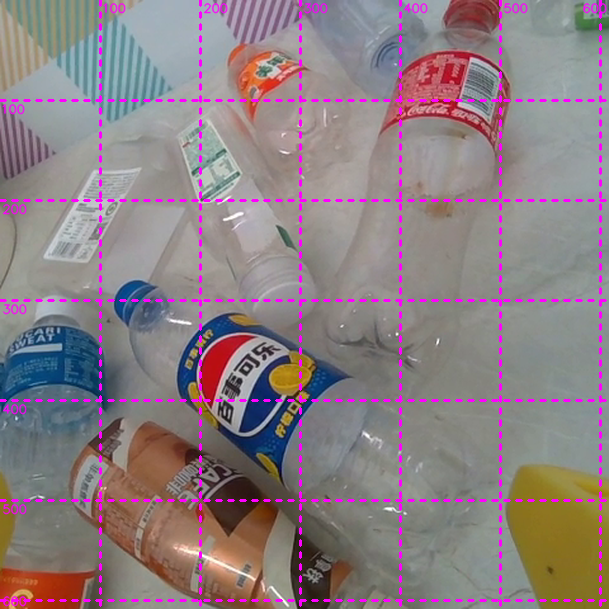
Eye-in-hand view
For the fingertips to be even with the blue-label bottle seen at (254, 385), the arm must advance 4 inches.
